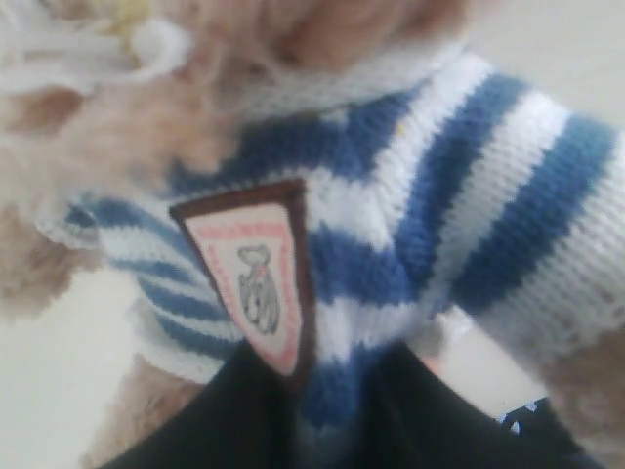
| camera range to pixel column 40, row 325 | 12in |
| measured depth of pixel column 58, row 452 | 13in |
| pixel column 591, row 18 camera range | 8in |
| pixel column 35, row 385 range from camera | 12in |
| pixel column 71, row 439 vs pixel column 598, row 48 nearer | pixel column 598, row 48 |
